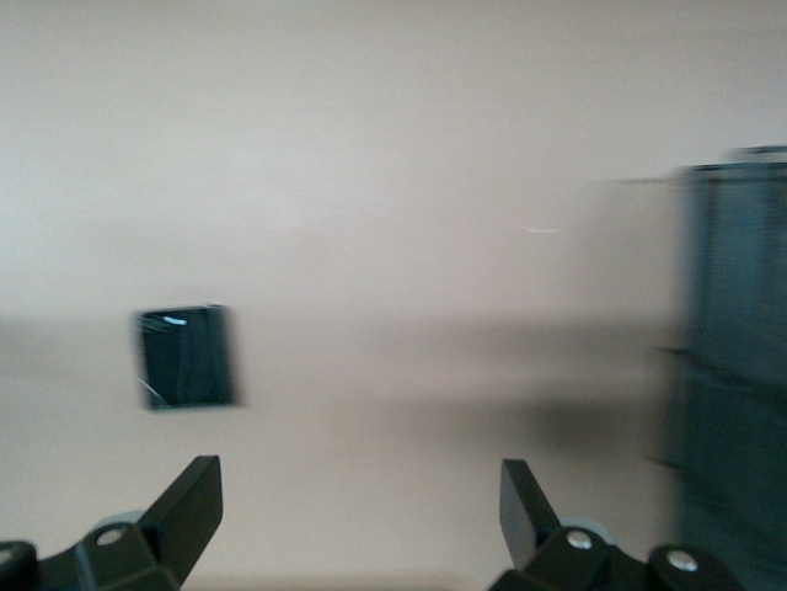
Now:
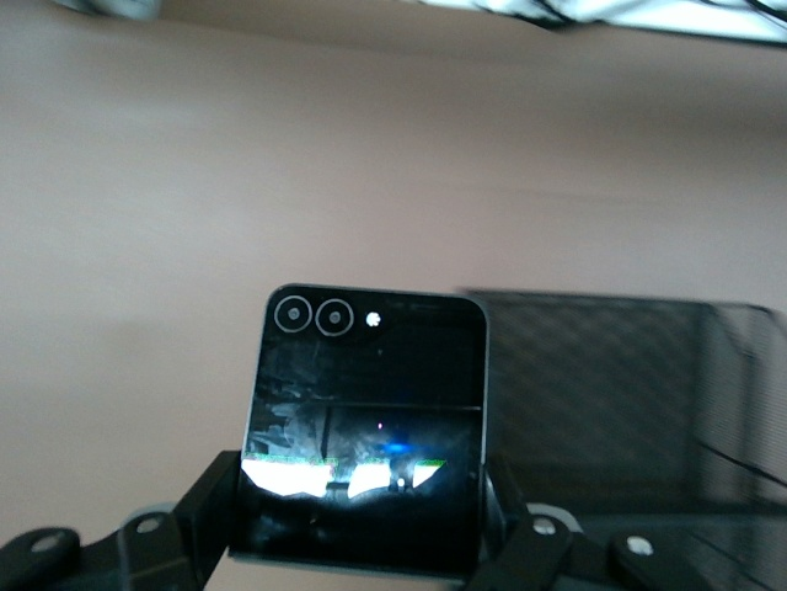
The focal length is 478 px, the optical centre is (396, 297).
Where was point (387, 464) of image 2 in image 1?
out of view
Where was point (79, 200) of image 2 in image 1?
[243, 98]
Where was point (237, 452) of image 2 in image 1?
on the gripper
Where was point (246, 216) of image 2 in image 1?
[424, 98]
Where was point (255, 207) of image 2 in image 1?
[433, 87]
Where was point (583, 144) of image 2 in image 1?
out of view
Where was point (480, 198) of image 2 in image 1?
[712, 49]
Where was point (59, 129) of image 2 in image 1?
[218, 21]
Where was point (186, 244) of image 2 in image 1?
[359, 137]
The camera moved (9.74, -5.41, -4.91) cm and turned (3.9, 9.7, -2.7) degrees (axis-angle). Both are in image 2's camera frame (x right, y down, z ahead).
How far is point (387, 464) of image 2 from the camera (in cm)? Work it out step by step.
In image 1: out of view, so can't triangulate
Depth by eye ≈ 14.1 cm
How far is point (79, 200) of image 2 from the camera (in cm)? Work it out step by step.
In image 1: (243, 98)
Lens distortion: small
Corrected for the turn = (243, 98) rotated by (-3.9, -9.7, 2.7) degrees = (163, 114)
Parallax in y = 114 - 200 = -86 px
Pixels from centre = 114 - 297 = -183 px
Depth = (focal length * move down - pixels from centre * move ahead) / parallax = (478 * (-5.41) - (-183) * (-4.91)) / (-86) = (-2585.98 - 898.53) / (-86) = -3484.51 / (-86) = 40.5 cm
